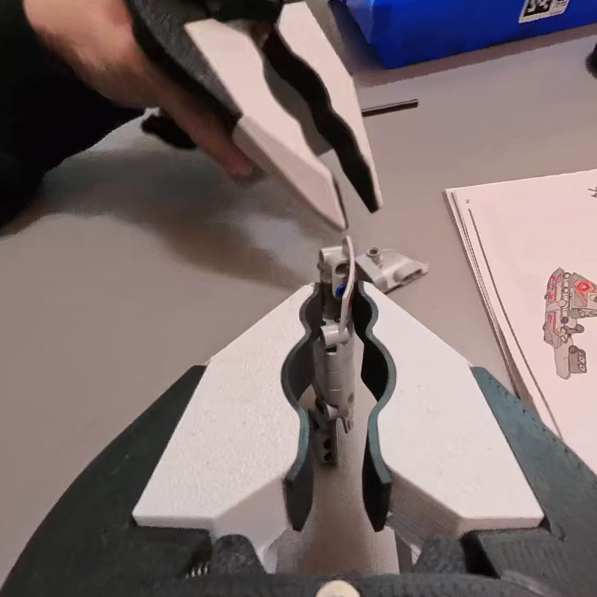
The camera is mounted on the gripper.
the spot at (237, 361) depth estimate (millimetres) ... 96
farther from lens, the spot at (33, 188) or the spot at (488, 46) ... spot at (488, 46)
the spot at (145, 440) → the spot at (107, 259) length (millimetres) ... 214
camera range to the spot at (107, 259) (millimetres) ... 267
camera-to-spot at (283, 518) distance (millimetres) ... 71
